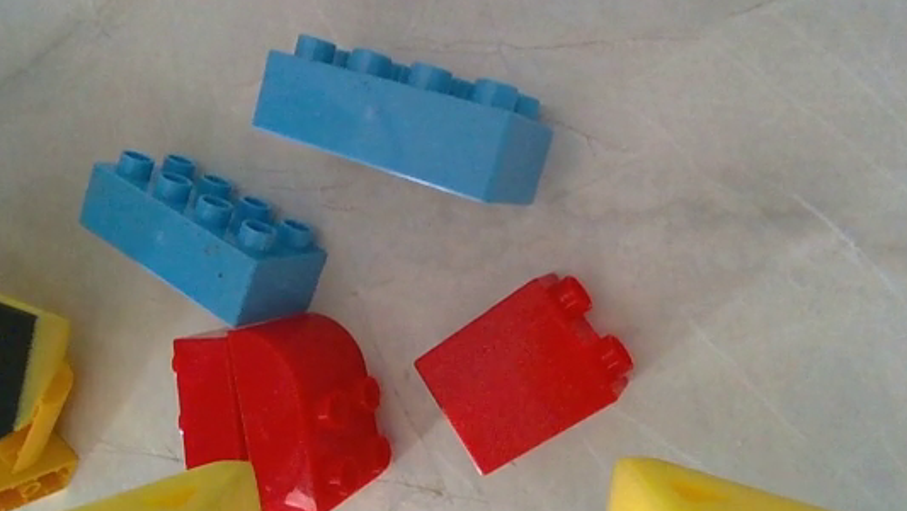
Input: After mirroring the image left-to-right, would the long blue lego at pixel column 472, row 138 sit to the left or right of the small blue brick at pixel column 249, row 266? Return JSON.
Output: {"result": "left"}
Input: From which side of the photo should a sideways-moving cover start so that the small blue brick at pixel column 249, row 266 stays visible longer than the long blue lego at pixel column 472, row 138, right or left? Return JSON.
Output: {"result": "right"}
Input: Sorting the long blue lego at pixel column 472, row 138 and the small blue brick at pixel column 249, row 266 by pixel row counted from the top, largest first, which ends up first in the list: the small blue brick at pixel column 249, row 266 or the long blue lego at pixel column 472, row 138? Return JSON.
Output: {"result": "the small blue brick"}
